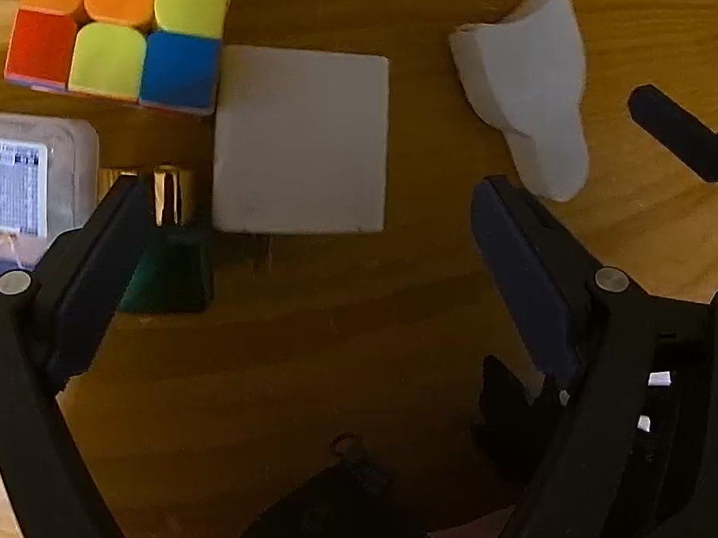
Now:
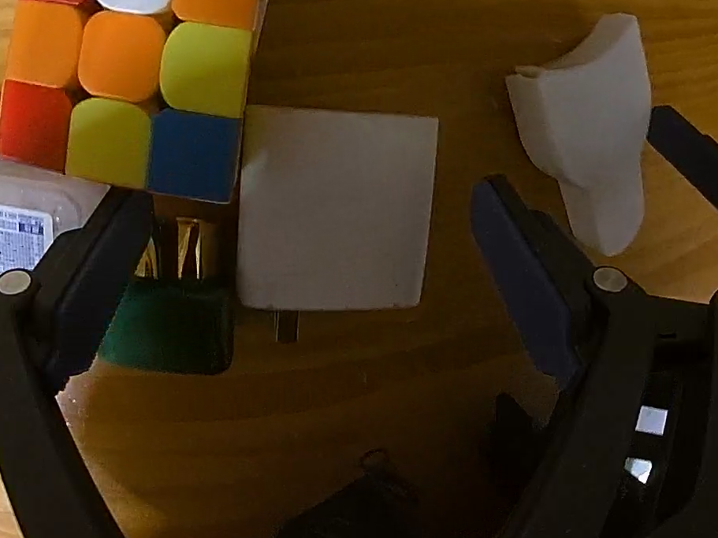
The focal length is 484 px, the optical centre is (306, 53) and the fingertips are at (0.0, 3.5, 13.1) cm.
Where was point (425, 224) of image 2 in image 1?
[382, 151]
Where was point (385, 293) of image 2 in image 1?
[350, 217]
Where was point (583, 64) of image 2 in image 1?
[516, 21]
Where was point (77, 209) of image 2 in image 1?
[73, 146]
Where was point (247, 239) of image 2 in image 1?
[221, 170]
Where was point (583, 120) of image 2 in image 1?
[520, 72]
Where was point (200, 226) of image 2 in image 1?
[178, 174]
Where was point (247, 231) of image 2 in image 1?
[221, 163]
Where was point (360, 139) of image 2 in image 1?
[320, 74]
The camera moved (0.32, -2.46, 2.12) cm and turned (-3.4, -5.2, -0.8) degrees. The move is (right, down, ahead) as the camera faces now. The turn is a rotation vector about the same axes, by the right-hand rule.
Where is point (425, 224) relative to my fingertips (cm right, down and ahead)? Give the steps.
Match in image 1: (382, 151)
Lens distortion: too large to triangulate
Depth by eye ≈ 12.6 cm
Right of the camera ≈ 3.3 cm
Down from the camera ≈ 4.8 cm
From the fingertips = (right, down, depth) − fingertips = (3.3, 4.8, 12.6) − (0.0, 3.5, 13.1) = (3.3, 1.3, -0.5) cm
Between the fingers? maybe
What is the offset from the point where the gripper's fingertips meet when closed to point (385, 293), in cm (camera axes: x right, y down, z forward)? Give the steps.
Match in image 1: (350, 217)
Lens distortion: too large to triangulate
Depth by eye ≈ 12.3 cm
Right of the camera ≈ 2.2 cm
Down from the camera ≈ 6.8 cm
From the fingertips = (right, down, depth) − fingertips = (2.2, 6.8, 12.3) − (0.0, 3.5, 13.1) = (2.2, 3.3, -0.8) cm
Between the fingers? no
